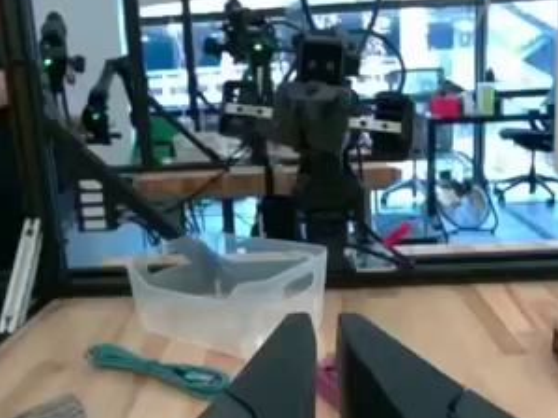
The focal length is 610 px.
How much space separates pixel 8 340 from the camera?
2.162 feet

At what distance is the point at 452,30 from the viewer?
14.527 feet

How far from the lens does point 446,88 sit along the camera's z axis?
4.297 m

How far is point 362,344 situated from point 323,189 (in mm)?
649

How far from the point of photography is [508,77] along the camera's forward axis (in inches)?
176.35

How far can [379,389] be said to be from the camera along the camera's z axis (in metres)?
0.082

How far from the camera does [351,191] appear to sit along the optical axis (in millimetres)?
744

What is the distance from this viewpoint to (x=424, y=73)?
440.2cm

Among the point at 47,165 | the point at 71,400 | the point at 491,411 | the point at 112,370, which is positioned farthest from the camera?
the point at 47,165

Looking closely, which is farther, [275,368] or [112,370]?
[112,370]

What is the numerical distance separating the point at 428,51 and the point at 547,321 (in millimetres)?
4102

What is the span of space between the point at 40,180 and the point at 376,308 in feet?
1.441

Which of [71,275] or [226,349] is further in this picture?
[71,275]

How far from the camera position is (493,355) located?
0.562m

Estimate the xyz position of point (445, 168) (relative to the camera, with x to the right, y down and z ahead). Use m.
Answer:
(1.171, -0.278, 4.327)

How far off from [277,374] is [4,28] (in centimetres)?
75.3

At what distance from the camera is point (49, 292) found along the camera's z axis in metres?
0.784

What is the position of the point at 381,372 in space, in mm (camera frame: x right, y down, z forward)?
(14, 23, 84)

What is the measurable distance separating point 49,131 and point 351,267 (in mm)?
413

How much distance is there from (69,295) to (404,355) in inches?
30.31

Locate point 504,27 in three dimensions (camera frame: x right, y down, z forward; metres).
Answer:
(1.608, -1.289, 4.409)

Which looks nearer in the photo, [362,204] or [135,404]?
[135,404]

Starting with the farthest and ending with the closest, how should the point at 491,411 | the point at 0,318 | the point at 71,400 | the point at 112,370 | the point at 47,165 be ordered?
1. the point at 47,165
2. the point at 0,318
3. the point at 112,370
4. the point at 71,400
5. the point at 491,411
